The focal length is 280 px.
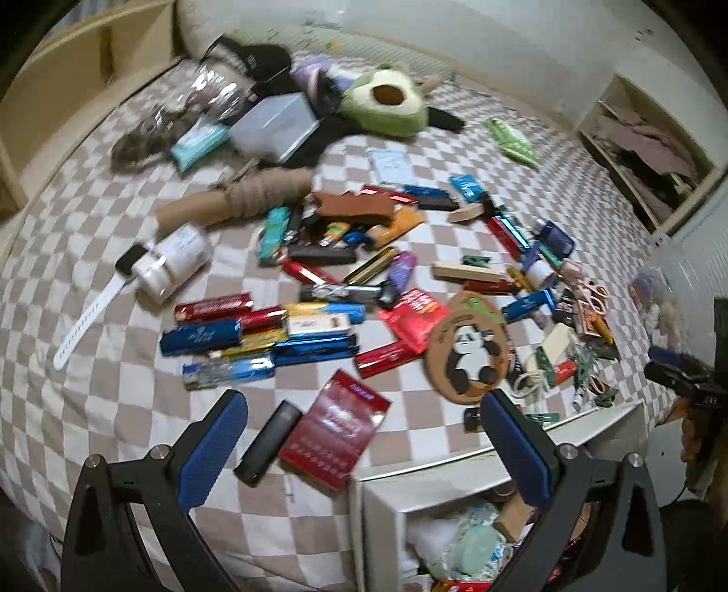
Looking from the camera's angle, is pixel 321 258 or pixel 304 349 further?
pixel 321 258

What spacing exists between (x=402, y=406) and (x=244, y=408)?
0.179 metres

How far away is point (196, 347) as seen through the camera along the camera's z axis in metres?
0.216

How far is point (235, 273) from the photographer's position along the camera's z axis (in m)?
0.275

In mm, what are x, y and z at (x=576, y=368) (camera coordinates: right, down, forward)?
(314, 82, 314)

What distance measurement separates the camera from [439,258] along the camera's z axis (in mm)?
355

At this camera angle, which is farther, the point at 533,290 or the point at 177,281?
the point at 533,290

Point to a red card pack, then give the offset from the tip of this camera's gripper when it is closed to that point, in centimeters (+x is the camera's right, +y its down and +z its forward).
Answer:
(335,431), offset (-2.0, 5.8, 7.4)

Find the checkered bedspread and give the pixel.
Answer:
(91, 401)

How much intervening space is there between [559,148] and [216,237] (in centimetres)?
129.0

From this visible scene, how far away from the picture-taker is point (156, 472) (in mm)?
53

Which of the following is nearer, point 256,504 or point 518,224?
point 256,504

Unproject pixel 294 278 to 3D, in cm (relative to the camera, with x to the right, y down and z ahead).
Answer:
(-7.2, -3.7, 29.3)

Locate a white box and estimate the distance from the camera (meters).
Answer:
(378, 510), 0.125 meters

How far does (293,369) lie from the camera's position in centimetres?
24.6

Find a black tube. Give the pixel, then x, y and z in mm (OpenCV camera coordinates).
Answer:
(269,442), at (-73, 103, 197)

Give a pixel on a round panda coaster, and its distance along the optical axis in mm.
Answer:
(469, 353), 270 mm

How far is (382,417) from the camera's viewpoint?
0.726 feet

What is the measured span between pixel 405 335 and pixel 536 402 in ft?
0.634

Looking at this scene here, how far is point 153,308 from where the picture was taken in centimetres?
22.3

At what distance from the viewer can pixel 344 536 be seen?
0.595 feet

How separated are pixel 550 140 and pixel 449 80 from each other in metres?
0.497
